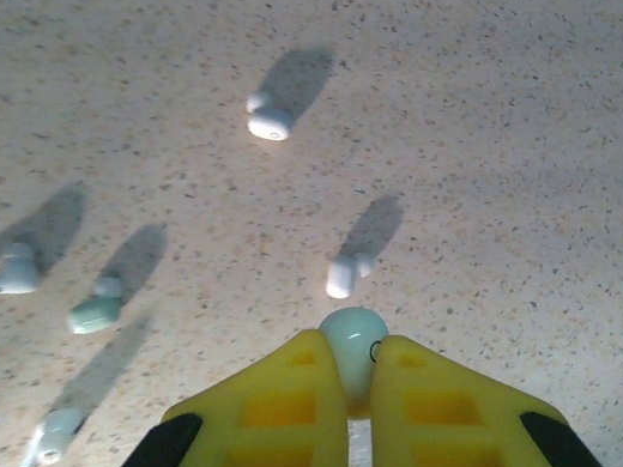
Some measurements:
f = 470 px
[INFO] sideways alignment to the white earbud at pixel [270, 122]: 4.2cm left
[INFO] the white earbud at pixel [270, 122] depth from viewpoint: 22.6cm
